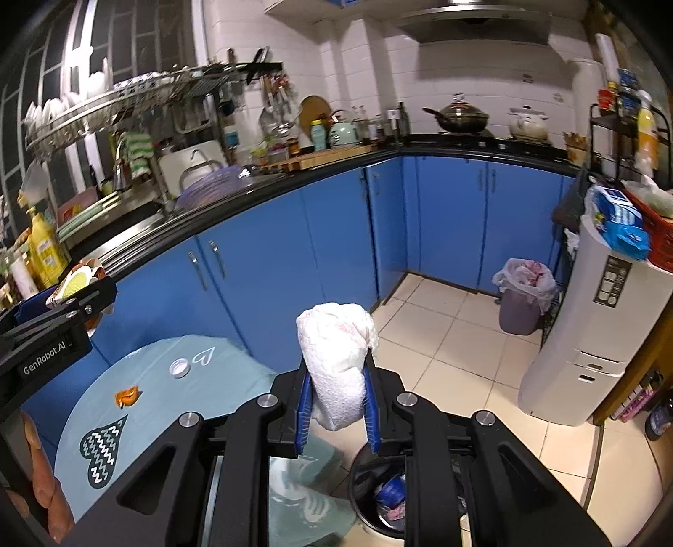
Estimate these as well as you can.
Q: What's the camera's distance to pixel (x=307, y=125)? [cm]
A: 129.4 centimetres
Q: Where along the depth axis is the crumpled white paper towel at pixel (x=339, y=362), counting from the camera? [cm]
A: 10.2 centimetres
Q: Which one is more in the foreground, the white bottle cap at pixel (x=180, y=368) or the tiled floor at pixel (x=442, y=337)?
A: the white bottle cap
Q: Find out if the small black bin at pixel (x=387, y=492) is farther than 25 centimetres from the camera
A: yes
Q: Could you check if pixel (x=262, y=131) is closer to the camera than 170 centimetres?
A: yes
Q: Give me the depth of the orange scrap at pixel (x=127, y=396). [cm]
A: 33.1 centimetres
